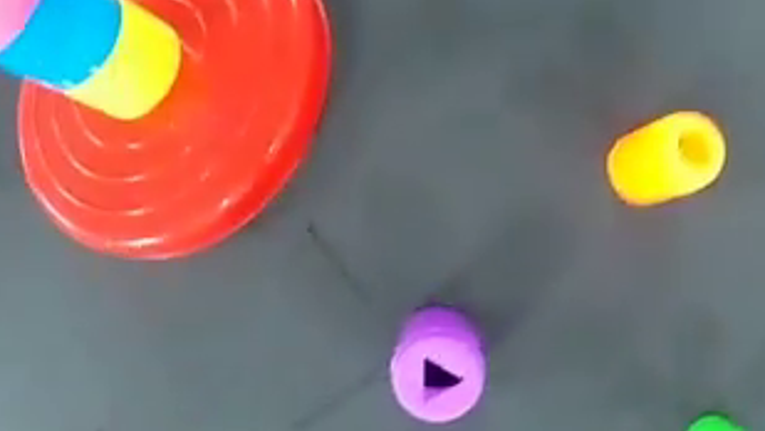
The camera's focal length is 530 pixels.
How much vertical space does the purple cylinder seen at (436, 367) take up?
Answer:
About 5.2 centimeters
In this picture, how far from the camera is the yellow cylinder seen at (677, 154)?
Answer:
About 16.3 centimeters
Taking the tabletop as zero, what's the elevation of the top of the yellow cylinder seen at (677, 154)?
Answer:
About 5.2 centimeters
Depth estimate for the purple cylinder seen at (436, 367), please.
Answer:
About 17.5 centimeters
